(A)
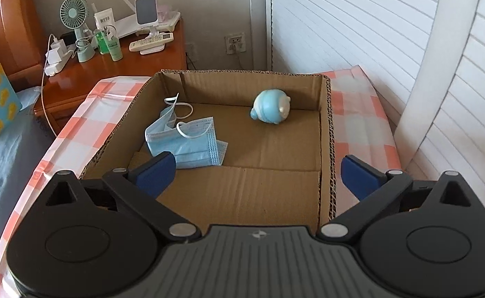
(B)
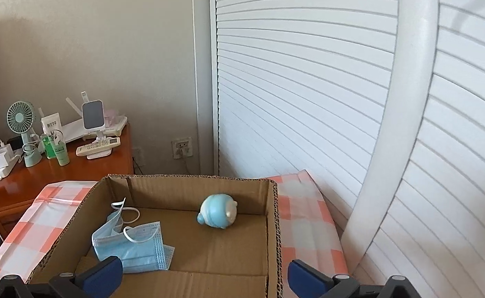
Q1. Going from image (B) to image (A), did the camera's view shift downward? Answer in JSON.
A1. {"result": "yes"}

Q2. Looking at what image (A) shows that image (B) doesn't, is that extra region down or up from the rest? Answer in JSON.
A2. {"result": "down"}

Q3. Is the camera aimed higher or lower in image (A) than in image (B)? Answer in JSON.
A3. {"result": "lower"}

